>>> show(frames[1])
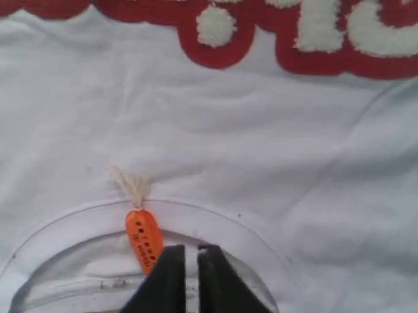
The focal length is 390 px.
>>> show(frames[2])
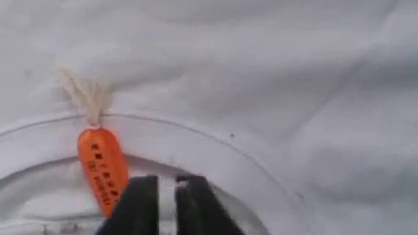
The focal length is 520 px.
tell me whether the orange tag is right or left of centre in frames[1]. left
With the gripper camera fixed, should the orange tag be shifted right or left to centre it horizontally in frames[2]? right
